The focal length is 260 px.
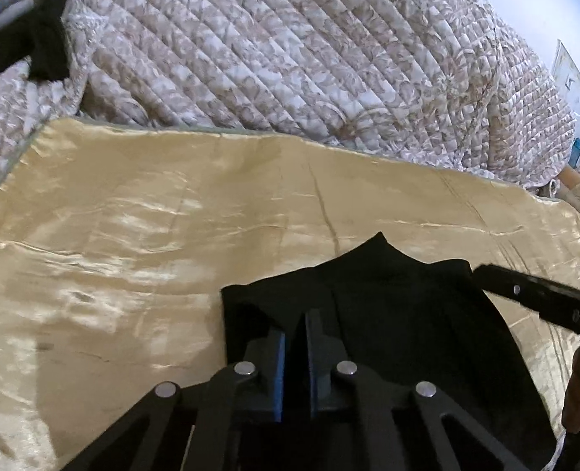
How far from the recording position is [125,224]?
196 mm

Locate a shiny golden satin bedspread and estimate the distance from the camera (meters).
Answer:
[138,230], 0.198 meters

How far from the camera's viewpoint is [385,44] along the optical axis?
0.321m

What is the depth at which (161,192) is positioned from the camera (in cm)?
23.6

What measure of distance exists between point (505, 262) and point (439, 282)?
18.7 cm

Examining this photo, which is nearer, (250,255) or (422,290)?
(422,290)

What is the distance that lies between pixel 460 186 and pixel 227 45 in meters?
0.448

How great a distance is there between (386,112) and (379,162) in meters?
0.099

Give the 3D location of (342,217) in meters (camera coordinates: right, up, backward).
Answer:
(0.053, 0.019, -0.254)

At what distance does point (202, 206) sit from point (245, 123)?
7.93 inches

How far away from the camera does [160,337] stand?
13.9 cm

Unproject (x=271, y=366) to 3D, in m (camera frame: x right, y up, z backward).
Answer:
(-0.006, -0.043, -0.077)

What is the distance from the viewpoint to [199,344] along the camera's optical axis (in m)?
0.141

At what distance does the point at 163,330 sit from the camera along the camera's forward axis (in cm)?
14.3

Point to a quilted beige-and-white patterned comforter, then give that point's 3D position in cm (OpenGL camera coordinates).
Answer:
[297, 58], at (1.1, 28.3, -33.9)

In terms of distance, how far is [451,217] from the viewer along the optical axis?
0.964 ft

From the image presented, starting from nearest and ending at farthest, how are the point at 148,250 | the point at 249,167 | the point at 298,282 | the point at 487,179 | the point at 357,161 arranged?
the point at 298,282
the point at 148,250
the point at 249,167
the point at 357,161
the point at 487,179

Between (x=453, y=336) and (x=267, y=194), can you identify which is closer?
(x=453, y=336)

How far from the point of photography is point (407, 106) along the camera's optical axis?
378mm
